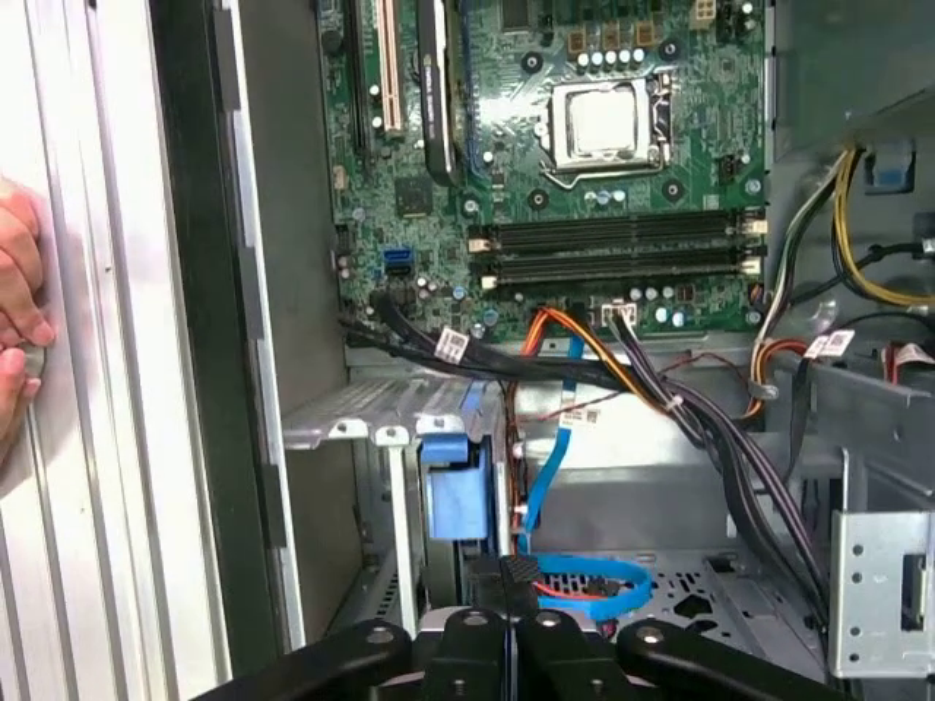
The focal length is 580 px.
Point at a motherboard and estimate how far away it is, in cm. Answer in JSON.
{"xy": [560, 154], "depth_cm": 32.7}
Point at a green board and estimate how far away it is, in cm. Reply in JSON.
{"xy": [716, 73], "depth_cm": 31.8}
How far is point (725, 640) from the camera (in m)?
0.295
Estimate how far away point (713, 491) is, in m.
0.367
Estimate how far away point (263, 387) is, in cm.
20.5
